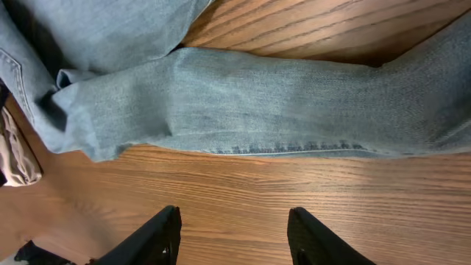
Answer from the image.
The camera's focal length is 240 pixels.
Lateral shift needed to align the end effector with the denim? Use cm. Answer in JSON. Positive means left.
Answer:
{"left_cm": 12.5}
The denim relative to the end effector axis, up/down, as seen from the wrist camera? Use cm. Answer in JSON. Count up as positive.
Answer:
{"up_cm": 0.6}
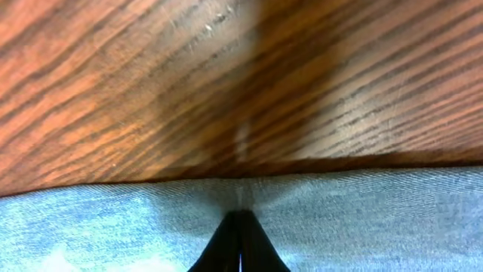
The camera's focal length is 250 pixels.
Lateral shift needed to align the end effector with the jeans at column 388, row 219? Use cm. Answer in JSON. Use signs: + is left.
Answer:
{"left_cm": -5.3}
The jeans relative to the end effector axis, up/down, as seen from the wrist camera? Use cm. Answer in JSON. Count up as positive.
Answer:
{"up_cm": 0.8}
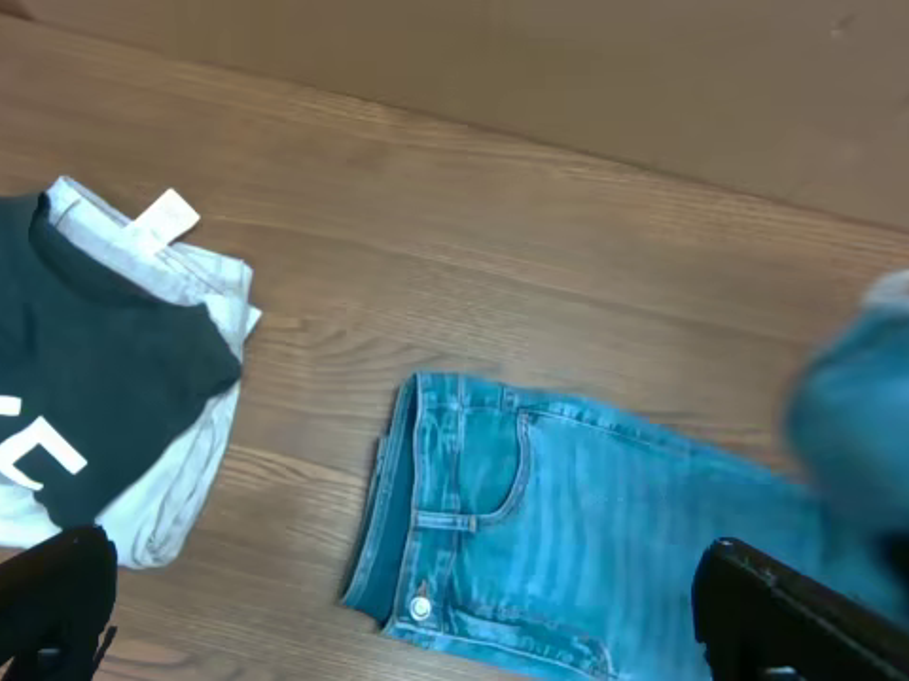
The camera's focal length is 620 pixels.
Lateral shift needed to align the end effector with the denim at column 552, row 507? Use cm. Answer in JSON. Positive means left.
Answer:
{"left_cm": -11.4}
